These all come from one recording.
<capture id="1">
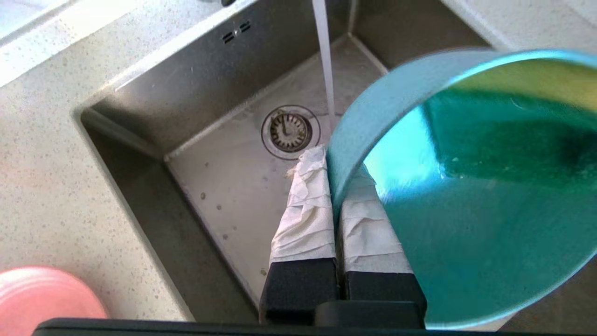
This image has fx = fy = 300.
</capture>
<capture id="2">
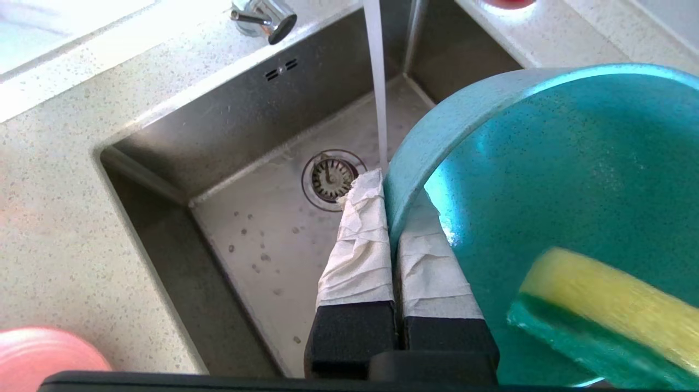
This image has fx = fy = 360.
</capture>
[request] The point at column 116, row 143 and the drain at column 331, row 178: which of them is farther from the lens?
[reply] The drain at column 331, row 178.
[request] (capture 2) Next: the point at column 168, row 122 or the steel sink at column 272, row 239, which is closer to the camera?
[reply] The point at column 168, row 122.
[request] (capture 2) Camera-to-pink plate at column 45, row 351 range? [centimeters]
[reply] 32.2 cm.
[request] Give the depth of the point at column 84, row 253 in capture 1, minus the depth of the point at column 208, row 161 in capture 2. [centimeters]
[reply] -21.6 cm.
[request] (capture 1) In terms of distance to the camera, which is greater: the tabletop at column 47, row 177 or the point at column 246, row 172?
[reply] The point at column 246, row 172.
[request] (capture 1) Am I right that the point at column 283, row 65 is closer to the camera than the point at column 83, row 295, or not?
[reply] No.
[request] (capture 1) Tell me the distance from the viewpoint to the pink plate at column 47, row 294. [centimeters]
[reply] 31.7 cm.
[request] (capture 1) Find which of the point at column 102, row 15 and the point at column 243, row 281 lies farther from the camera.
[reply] The point at column 243, row 281.
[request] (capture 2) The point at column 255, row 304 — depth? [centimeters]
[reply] 54.9 cm.
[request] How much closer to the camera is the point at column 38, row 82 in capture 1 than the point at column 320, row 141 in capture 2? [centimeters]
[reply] 24.0 cm.
